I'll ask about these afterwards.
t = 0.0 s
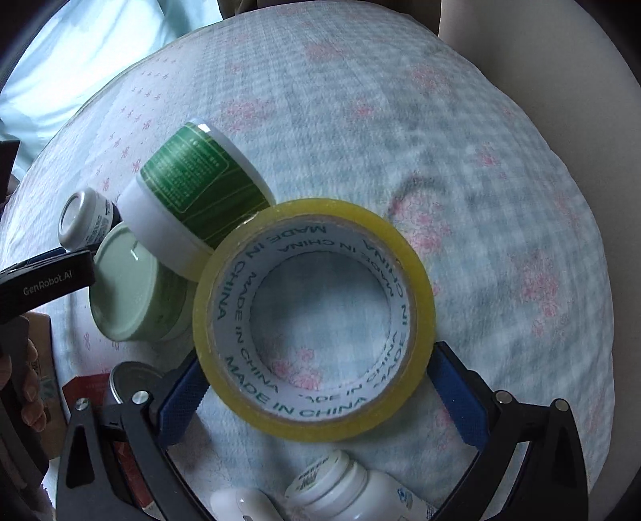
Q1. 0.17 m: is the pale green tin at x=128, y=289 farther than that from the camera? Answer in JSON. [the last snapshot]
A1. {"estimate": false}

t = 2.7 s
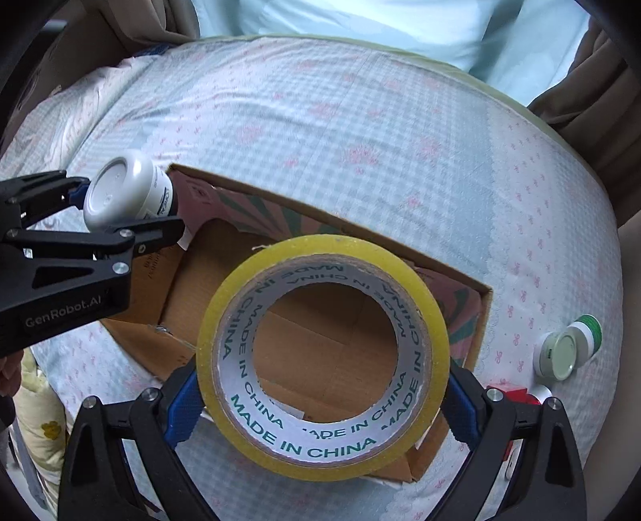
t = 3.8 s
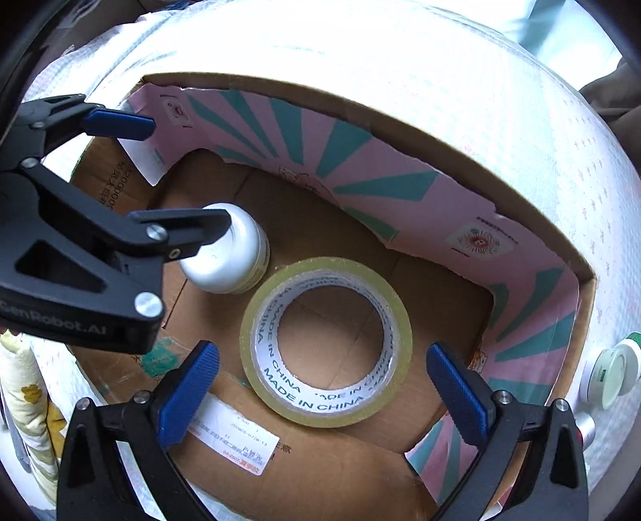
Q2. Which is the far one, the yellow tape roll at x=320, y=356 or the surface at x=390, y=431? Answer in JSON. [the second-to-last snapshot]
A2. {"estimate": "yellow tape roll at x=320, y=356"}

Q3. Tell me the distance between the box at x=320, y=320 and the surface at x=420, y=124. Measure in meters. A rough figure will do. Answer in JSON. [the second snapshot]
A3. {"estimate_m": 0.33}

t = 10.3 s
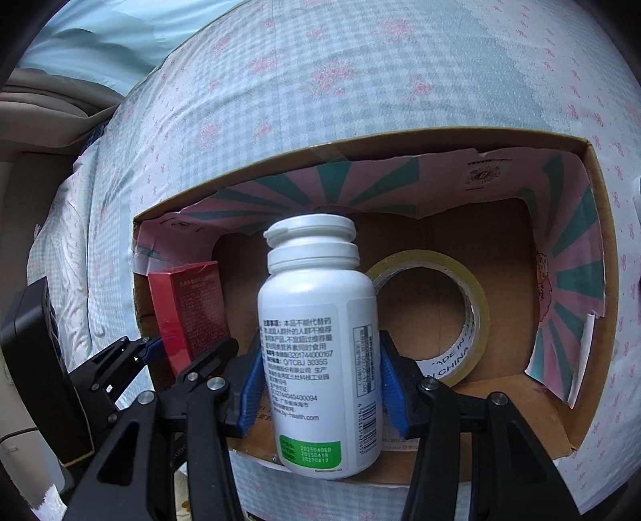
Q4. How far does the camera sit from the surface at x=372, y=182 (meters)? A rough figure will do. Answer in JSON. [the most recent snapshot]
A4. {"estimate_m": 0.12}

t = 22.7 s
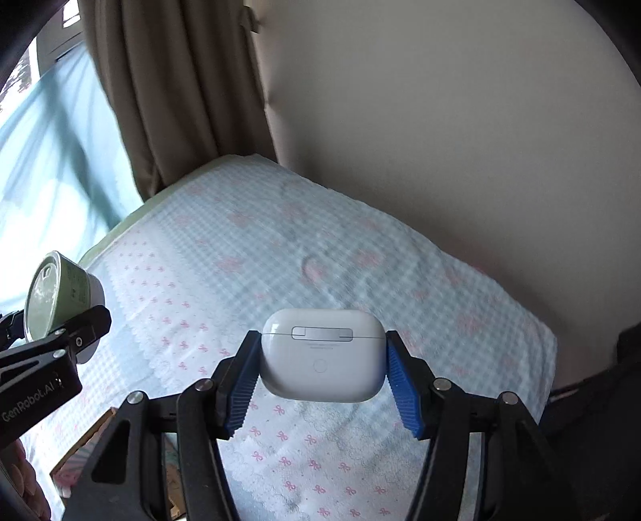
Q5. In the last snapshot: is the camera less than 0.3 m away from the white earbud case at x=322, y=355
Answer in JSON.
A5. {"estimate": true}

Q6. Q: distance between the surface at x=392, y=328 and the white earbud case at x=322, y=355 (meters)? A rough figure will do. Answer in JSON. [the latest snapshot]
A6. {"estimate_m": 0.28}

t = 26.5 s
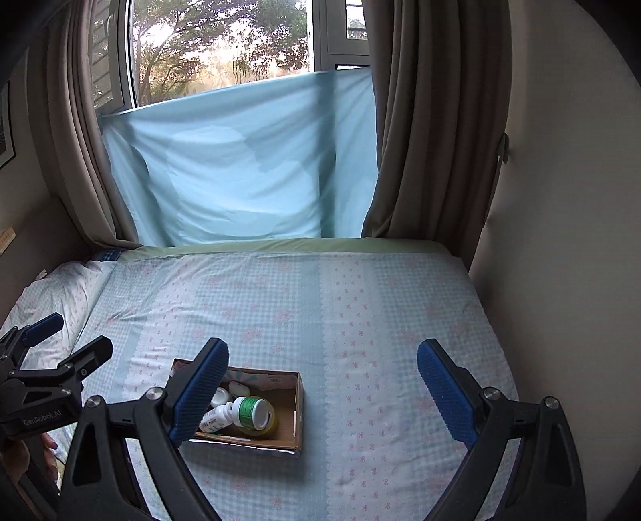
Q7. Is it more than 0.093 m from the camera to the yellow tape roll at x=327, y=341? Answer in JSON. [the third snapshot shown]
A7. {"estimate": true}

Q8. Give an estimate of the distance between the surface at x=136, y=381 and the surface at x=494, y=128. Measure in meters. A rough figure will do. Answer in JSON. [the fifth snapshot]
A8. {"estimate_m": 0.79}

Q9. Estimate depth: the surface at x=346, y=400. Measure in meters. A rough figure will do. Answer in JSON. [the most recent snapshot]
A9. {"estimate_m": 0.52}

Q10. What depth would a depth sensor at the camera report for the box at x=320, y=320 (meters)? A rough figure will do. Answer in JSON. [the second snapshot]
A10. {"estimate_m": 0.25}

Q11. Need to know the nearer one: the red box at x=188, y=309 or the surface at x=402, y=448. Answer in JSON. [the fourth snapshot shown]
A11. {"estimate": "surface at x=402, y=448"}

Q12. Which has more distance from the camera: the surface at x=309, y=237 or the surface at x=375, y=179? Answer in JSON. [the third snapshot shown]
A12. {"estimate": "surface at x=309, y=237"}

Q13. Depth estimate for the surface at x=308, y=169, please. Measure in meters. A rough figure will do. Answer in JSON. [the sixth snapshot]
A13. {"estimate_m": 0.97}

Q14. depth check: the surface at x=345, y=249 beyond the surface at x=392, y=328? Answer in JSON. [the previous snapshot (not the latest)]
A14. {"estimate": true}

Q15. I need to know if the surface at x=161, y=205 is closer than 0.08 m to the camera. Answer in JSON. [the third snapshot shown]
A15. {"estimate": false}

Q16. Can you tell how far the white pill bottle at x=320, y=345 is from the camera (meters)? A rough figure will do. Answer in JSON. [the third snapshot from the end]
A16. {"estimate_m": 0.08}

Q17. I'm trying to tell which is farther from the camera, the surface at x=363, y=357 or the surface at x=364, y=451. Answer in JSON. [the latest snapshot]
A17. {"estimate": "surface at x=363, y=357"}

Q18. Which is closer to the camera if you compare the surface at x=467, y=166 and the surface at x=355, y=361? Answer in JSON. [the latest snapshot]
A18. {"estimate": "surface at x=355, y=361"}

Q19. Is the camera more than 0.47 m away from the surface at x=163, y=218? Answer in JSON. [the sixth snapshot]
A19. {"estimate": true}

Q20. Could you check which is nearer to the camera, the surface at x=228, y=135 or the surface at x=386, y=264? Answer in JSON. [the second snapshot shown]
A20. {"estimate": "surface at x=386, y=264"}

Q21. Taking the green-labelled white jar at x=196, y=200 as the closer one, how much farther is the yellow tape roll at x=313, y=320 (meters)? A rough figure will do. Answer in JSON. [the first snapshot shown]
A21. {"estimate_m": 0.04}

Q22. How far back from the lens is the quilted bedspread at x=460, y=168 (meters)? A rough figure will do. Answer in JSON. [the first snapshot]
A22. {"estimate_m": 0.14}

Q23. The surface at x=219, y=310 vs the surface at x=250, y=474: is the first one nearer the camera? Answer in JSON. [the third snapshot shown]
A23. {"estimate": false}

